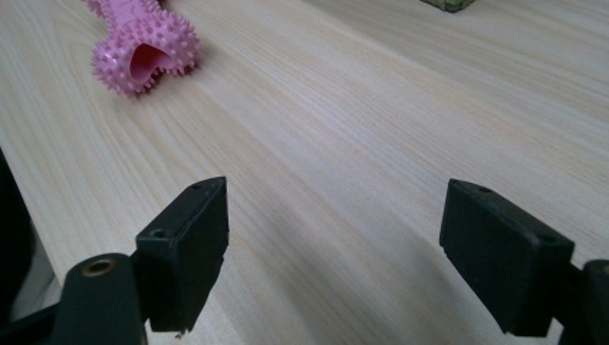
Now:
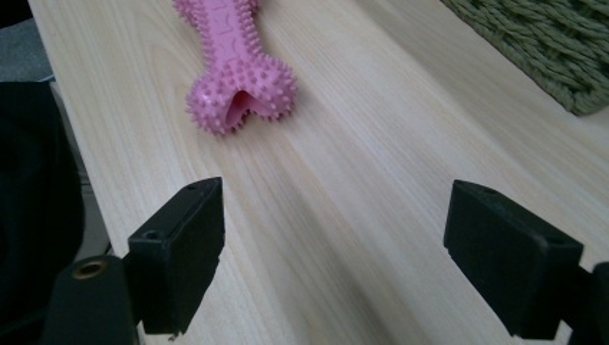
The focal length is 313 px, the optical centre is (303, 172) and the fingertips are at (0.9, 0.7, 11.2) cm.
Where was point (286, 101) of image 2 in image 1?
[186, 46]
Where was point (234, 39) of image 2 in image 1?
[133, 6]
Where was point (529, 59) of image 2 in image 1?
out of view
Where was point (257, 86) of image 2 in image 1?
[153, 35]
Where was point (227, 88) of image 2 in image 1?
[127, 42]
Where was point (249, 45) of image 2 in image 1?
[146, 6]
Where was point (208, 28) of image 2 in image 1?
[110, 4]
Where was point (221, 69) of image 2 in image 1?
[121, 29]
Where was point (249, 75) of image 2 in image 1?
[145, 28]
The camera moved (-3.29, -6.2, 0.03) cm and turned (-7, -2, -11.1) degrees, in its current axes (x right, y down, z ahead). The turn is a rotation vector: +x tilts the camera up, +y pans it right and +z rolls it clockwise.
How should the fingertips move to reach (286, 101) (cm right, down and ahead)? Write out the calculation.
In image 1: (186, 46)
Lens distortion: small
Without the rotation = (186, 46) rotated by (7, 2, 11.1) degrees = (223, -20)
Parallax in y = -20 - 101 = -121 px
Pixels from centre = -20 - 172 = -192 px
Depth = (focal length × move down - pixels from centre × move ahead) / parallax = (313 × (-6.2) - (-192) × 0.03) / (-121) = (-1940.6 - (-5.76)) / (-121) = -1934.84 / (-121) = 16.0 cm
Right of the camera = (x - centre x) × depth / focal length = (286 - 303) × 16.0 / 313 = -0.9 cm
Down from the camera = (y - centre y) × depth / focal length = (101 - 172) × 16.0 / 313 = -3.6 cm
From the fingertips = (right, down, depth) - fingertips = (-0.9, -3.6, 16.0) - (0.9, 0.7, 11.2) = (-1.8, -4.3, 4.8) cm
Is that point where the fingertips would close? no
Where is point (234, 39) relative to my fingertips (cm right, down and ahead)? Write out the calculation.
In image 1: (133, 6)
Lens distortion: small
Without the rotation = (133, 6) rotated by (7, 2, 11.1) degrees = (174, -75)
Parallax in y = -75 - 39 = -114 px
Pixels from centre = -75 - 172 = -247 px
Depth = (focal length × move down - pixels from centre × move ahead) / parallax = (313 × (-6.2) - (-247) × 0.03) / (-114) = (-1940.6 - (-7.41)) / (-114) = -1933.19 / (-114) = 17.0 cm
Right of the camera = (x - centre x) × depth / focal length = (234 - 303) × 17.0 / 313 = -3.7 cm
Down from the camera = (y - centre y) × depth / focal length = (39 - 172) × 17.0 / 313 = -7.2 cm
From the fingertips = (right, down, depth) - fingertips = (-3.7, -7.2, 17.0) - (0.9, 0.7, 11.2) = (-4.6, -7.9, 5.8) cm
Is that point where the fingertips would close? no
